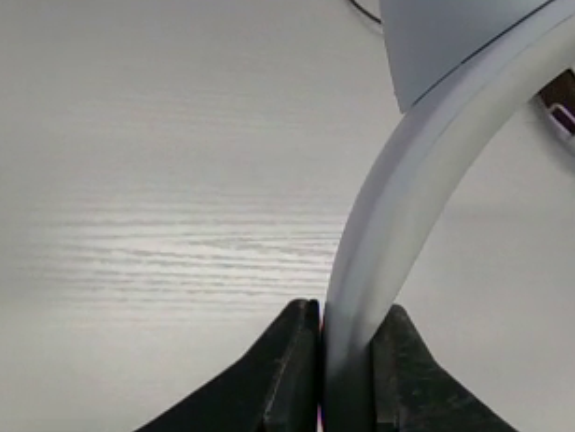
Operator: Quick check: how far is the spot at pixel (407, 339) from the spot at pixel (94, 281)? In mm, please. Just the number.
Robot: 291
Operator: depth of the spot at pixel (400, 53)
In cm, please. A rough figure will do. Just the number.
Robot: 13
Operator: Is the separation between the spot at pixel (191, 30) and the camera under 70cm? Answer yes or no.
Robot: yes
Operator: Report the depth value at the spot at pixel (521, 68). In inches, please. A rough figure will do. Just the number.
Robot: 4
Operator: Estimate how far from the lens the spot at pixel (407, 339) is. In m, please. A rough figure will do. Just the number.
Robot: 0.12
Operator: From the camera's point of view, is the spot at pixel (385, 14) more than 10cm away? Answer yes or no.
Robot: yes
